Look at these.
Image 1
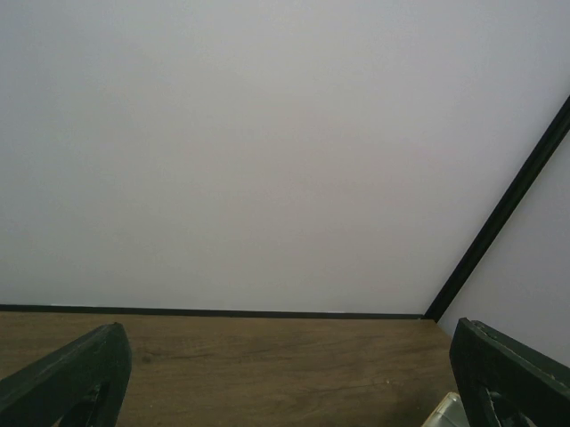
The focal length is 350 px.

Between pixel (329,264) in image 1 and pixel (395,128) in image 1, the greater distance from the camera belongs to pixel (329,264) in image 1.
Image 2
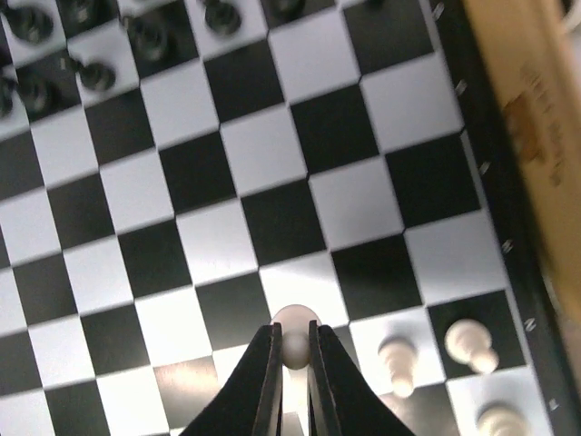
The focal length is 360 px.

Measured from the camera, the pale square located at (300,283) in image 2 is 6.0 inches away.
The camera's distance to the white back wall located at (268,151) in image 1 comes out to 22.0 inches.
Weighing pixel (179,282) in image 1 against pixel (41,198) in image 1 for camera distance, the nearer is pixel (41,198) in image 1.
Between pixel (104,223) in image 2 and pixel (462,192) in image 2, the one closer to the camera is pixel (462,192) in image 2.
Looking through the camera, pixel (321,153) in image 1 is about 23.5 inches away.
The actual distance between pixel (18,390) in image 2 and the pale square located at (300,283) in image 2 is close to 6.2 inches.
